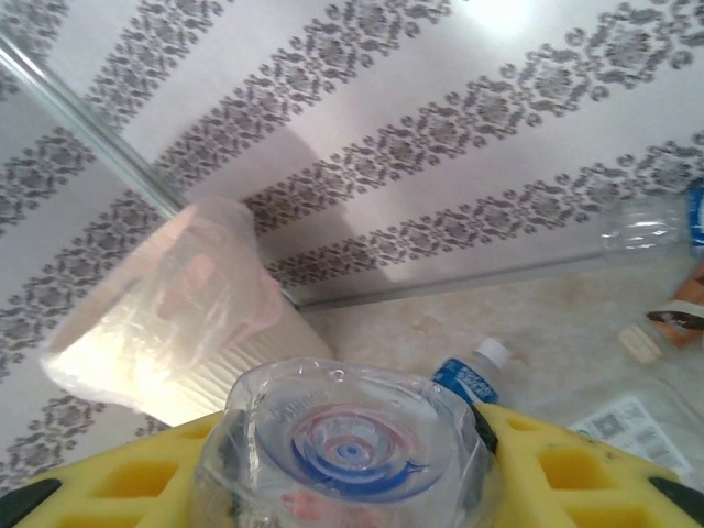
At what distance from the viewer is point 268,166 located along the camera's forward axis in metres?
0.631

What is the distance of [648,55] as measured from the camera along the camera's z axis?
34.8cm

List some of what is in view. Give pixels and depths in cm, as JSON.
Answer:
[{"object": "bin", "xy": [166, 319], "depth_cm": 43.6}, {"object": "blue-labelled bottle", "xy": [473, 375], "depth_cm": 40.8}]

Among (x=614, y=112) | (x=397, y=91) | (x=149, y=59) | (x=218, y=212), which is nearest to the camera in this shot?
(x=614, y=112)

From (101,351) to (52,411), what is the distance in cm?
29.0

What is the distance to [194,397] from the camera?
19.03 inches

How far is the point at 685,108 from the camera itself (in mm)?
364

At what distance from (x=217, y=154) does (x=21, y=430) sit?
1.562 feet

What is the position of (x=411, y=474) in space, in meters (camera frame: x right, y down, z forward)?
(0.010, 0.035, 0.074)

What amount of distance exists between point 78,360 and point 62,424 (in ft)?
0.873

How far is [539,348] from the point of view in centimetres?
45.1

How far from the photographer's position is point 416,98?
0.459 meters

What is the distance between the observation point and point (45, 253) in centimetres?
64.5

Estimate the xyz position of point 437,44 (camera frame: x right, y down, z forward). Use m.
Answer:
(0.081, -0.213, 0.408)

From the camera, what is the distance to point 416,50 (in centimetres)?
42.0

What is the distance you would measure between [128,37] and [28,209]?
0.298 m

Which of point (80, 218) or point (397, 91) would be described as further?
point (80, 218)

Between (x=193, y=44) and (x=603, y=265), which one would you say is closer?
(x=603, y=265)
